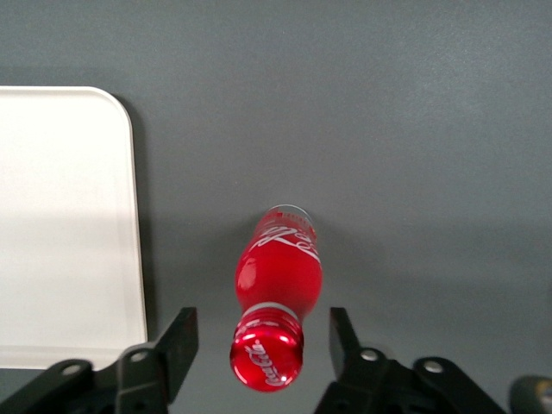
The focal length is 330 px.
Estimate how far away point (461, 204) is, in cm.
29.7
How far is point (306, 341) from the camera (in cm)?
32.3
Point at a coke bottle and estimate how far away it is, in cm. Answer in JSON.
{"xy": [276, 285], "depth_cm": 15.7}
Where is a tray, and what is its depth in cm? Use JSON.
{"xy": [61, 223], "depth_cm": 30.9}
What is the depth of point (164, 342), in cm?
11.6
